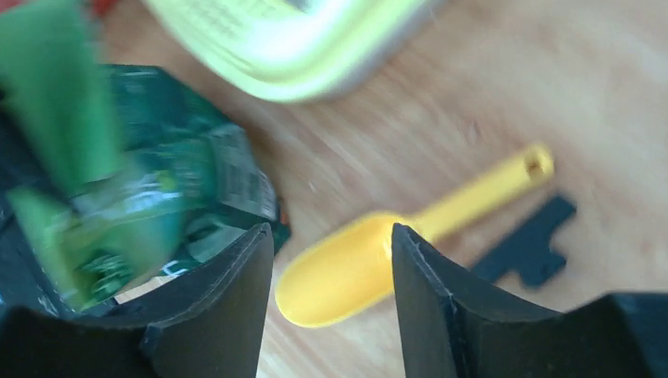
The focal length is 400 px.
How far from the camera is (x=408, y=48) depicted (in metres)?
0.359

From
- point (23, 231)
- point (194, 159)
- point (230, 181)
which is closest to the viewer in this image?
point (194, 159)

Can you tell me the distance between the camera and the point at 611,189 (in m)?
0.299

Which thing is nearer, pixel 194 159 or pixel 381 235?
pixel 194 159

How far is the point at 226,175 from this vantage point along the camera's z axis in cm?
30.6

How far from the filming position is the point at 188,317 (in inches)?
2.71

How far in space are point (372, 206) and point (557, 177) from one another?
0.482ft

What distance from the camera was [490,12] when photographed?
0.340 metres

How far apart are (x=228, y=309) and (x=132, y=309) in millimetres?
22

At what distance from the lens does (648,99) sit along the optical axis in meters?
0.298

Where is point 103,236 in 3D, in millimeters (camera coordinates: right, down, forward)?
(-130, 27, 225)

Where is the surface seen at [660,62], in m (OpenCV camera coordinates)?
(0.244, -0.094, 0.298)

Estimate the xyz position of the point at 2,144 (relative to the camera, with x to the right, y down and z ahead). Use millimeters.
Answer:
(-164, -22, 195)

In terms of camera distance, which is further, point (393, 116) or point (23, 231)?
point (23, 231)

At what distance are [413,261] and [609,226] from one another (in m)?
0.264

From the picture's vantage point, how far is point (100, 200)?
23.2 cm

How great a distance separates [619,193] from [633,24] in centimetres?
13.1

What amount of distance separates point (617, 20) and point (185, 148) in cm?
34.2

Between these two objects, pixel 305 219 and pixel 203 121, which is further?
pixel 305 219

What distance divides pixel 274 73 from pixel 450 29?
16.6 cm

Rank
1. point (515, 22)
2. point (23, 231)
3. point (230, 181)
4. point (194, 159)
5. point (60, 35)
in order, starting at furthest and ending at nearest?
point (23, 231)
point (515, 22)
point (230, 181)
point (194, 159)
point (60, 35)

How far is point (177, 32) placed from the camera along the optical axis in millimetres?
335

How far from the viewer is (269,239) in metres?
0.149
